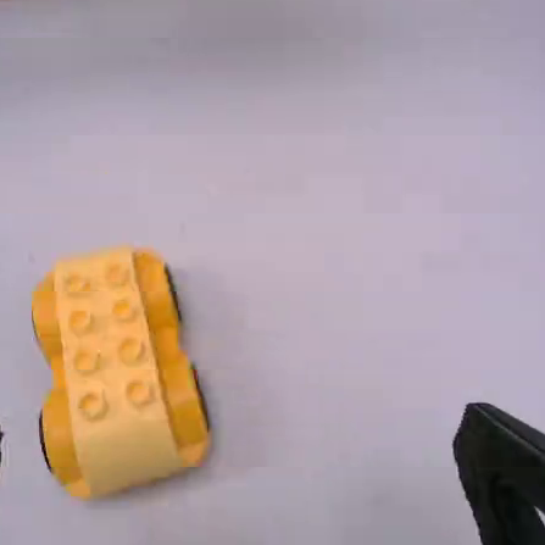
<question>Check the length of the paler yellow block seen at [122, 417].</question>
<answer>Around 9.1cm</answer>
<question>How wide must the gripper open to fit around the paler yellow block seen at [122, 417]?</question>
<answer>Around 5.1cm</answer>
